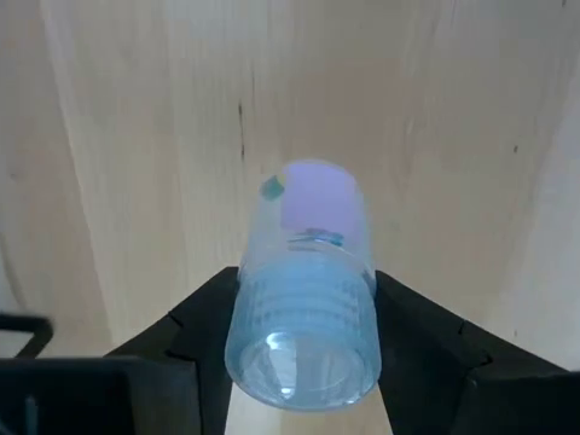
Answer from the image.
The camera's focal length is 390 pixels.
the pink-capped bottle @ [302, 284] depth from viewpoint: 79 mm.
the point at [139, 291] depth from viewpoint: 193 mm.
the point at [483, 116] depth from viewpoint: 144 mm.
